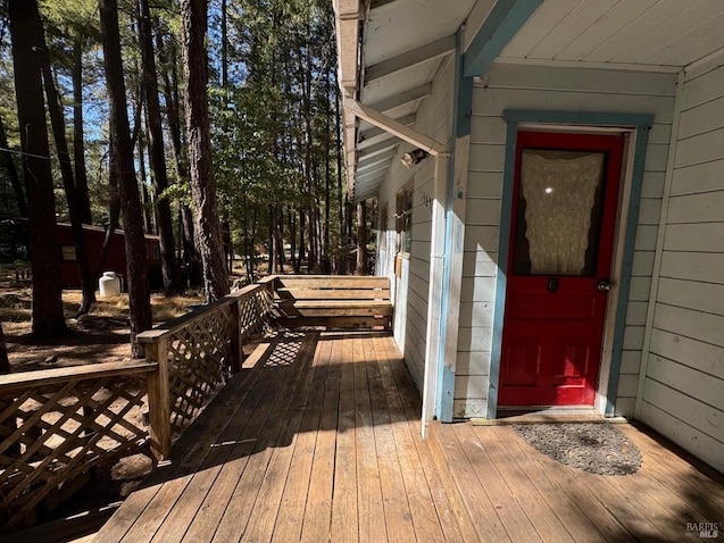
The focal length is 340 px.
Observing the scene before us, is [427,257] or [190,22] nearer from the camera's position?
[427,257]

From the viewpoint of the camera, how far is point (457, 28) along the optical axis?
6.43 ft

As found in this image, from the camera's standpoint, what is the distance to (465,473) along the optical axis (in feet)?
5.78

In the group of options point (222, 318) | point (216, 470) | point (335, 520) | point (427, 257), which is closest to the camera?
point (335, 520)

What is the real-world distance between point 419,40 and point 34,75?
26.7ft

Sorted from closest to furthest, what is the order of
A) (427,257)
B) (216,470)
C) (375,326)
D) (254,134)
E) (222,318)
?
(216,470) < (427,257) < (222,318) < (375,326) < (254,134)

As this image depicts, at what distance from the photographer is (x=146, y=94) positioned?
32.6ft

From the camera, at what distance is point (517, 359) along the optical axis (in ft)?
7.37

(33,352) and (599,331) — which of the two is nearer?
(599,331)

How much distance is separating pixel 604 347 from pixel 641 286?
1.46ft

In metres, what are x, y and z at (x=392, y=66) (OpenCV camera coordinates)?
(0.18, -1.21, 1.99)

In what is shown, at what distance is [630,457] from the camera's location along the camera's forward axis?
6.12 ft

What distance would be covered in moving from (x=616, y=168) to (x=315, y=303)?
410cm

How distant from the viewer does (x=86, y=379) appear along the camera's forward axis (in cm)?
206

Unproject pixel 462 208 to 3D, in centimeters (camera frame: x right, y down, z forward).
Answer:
(60, -38, 204)

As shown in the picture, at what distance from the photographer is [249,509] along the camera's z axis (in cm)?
172

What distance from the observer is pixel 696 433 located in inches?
73.0

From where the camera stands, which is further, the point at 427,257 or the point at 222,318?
the point at 222,318

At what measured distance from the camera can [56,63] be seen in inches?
371

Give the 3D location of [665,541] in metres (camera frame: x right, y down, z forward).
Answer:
(1.23, 1.09, 1.36)

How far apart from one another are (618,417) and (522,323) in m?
0.89

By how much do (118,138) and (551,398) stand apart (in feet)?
22.2

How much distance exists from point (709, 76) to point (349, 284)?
14.8 feet
